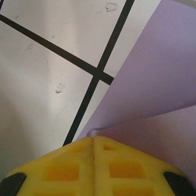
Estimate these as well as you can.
Centering the claw on the paper near [190, 76] means moving it 0.03 m to the right and 0.03 m up.
The camera depth at the paper near [190, 76] is 0.08 m.
